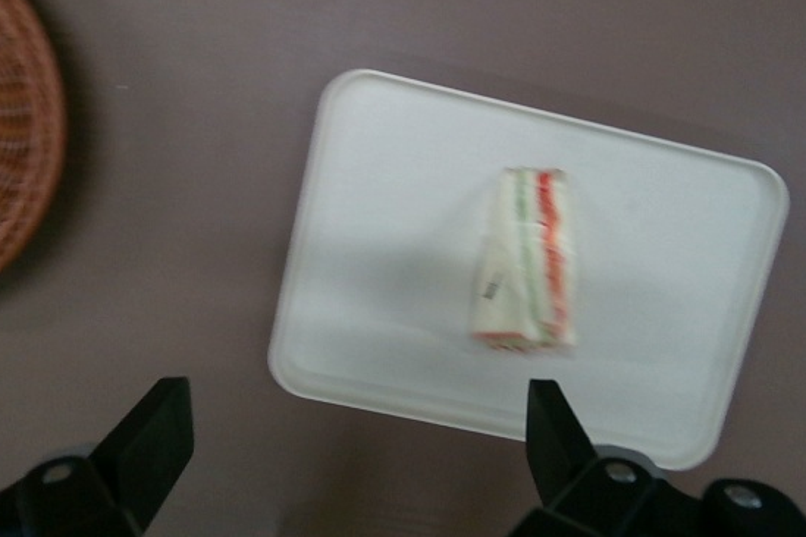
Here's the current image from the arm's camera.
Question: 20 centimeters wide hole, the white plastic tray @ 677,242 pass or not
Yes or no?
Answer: No

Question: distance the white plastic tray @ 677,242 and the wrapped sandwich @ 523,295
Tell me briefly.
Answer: Roughly 13.9 centimeters in a straight line.

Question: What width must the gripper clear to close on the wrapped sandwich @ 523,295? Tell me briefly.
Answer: About 7.1 centimeters across.

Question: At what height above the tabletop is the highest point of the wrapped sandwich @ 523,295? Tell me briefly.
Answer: Its top is 3.3 centimeters up.

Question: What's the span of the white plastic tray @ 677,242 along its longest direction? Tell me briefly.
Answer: Approximately 38.7 centimeters.

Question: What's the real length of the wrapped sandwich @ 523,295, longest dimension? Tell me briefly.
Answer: Somewhere around 14.5 centimeters.

